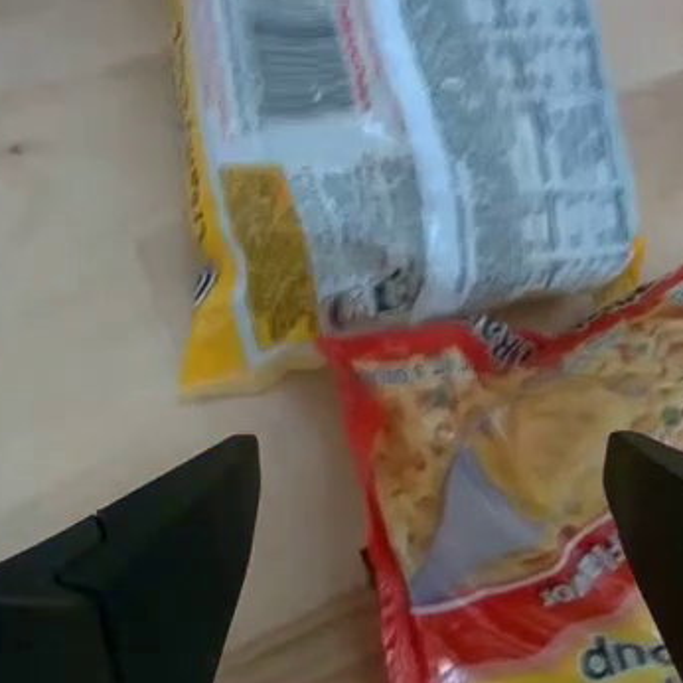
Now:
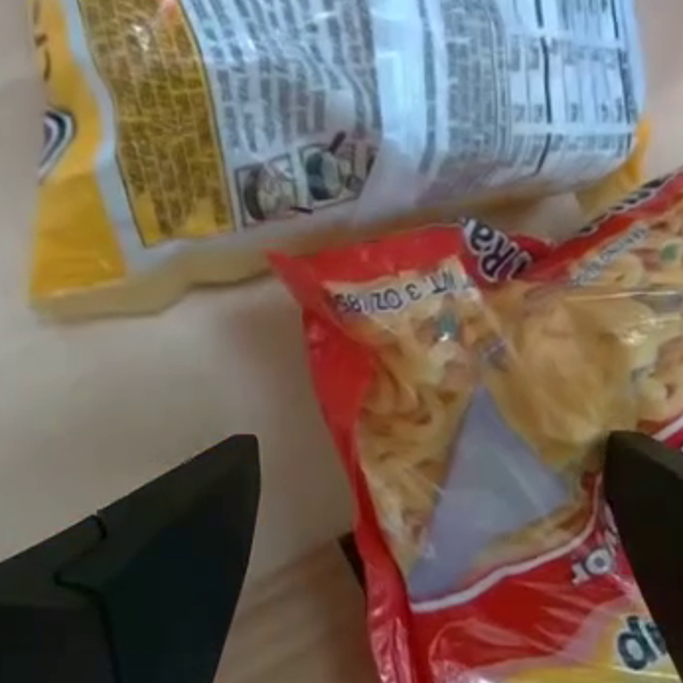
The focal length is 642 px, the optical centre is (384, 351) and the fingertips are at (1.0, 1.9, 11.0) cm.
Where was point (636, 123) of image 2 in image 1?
[630, 242]
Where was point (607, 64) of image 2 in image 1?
[603, 200]
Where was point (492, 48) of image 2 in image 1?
[508, 203]
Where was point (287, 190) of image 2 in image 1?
[359, 308]
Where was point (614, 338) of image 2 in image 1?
[593, 416]
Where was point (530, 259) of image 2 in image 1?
[534, 347]
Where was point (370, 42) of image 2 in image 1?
[418, 206]
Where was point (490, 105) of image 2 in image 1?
[506, 243]
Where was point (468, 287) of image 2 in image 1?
[465, 370]
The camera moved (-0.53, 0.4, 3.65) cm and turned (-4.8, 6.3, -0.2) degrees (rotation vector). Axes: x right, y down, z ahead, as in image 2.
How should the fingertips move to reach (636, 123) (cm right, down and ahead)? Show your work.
In image 1: (630, 242)
Lens distortion: small
With the camera's turn undone = (630, 242) rotated by (4.8, -6.3, 0.2) degrees = (556, 191)
Shift in x = 556 − 636 = -80 px
Pixels from centre = 556 − 384 = 172 px
Depth = (focal length × move right − pixels from centre × move ahead) / shift = (642 × (-0.53) − 172 × 3.65) / (-80) = (-340.26 − 627.8) / (-80) = -968.06 / (-80) = 12.1 cm
Right of the camera = (x − centre x) × depth / focal length = (636 − 384) × 12.1 / 642 = 4.7 cm
Down from the camera = (y − centre y) × depth / focal length = (123 − 351) × 12.1 / 642 = -4.3 cm
Offset = (right, down, depth) − fingertips = (4.7, -4.3, 12.1) − (1.0, 1.9, 11.0) = (3.7, -6.2, 1.1) cm
Between the fingers? no
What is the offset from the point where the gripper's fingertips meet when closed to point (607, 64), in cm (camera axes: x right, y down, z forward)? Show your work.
In image 1: (603, 200)
Lens distortion: small
With the camera's turn undone = (603, 200) rotated by (4.8, -6.3, 0.2) degrees = (531, 148)
Shift in y = 148 − 64 = 84 px
Pixels from centre = 148 − 351 = -203 px
Depth = (focal length × move down − pixels from centre × move ahead) / shift = (642 × 0.4 − (-203) × 3.65) / 84 = (256.8 − (-740.95)) / 84 = 997.75 / 84 = 11.9 cm
Right of the camera = (x − centre x) × depth / focal length = (607 − 384) × 11.9 / 642 = 4.1 cm
Down from the camera = (y − centre y) × depth / focal length = (64 − 351) × 11.9 / 642 = -5.3 cm
Offset = (right, down, depth) − fingertips = (4.1, -5.3, 11.9) − (1.0, 1.9, 11.0) = (3.1, -7.2, 0.9) cm
Between the fingers? no
